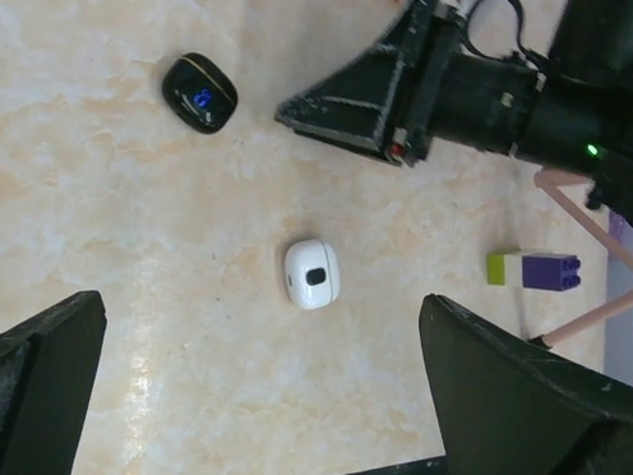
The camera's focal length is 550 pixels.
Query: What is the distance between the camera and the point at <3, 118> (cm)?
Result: 30.9 centimetres
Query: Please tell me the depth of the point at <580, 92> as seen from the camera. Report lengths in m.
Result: 0.338 metres
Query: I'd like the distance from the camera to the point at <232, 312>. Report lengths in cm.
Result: 40.9 centimetres
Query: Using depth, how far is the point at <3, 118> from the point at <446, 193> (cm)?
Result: 40.3 centimetres
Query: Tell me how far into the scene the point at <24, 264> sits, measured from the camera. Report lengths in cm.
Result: 31.7 centimetres
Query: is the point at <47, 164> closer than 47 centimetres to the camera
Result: yes
